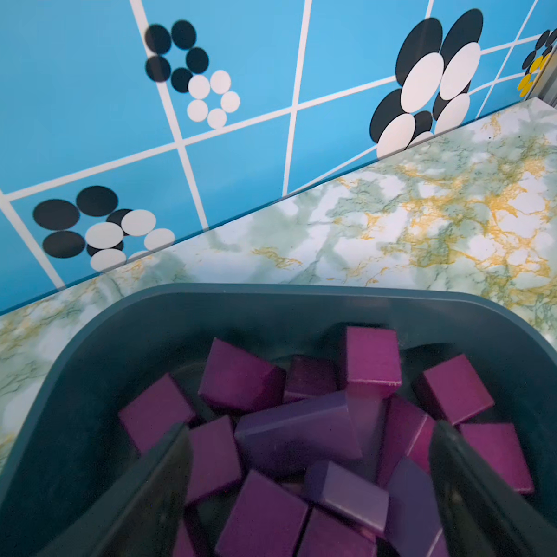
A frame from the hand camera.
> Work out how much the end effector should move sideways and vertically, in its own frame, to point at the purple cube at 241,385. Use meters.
left: 0.035 m, then down: 0.046 m
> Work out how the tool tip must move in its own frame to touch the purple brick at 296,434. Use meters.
left: 0.004 m, then down: 0.055 m, then forward: 0.040 m
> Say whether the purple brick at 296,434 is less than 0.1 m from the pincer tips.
yes
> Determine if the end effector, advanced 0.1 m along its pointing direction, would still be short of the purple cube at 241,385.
no
